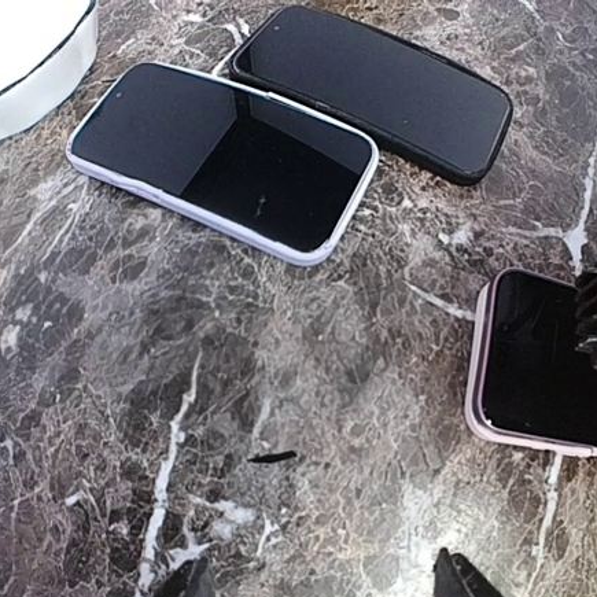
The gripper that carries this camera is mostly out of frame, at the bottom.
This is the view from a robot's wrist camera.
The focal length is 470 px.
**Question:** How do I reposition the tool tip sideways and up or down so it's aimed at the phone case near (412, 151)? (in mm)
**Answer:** Right by 45 mm, then up by 79 mm.

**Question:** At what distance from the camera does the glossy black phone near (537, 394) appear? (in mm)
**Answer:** 179 mm.

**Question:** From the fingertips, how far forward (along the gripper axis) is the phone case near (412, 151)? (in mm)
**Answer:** 172 mm.

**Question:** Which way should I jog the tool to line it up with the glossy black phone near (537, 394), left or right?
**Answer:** Right.

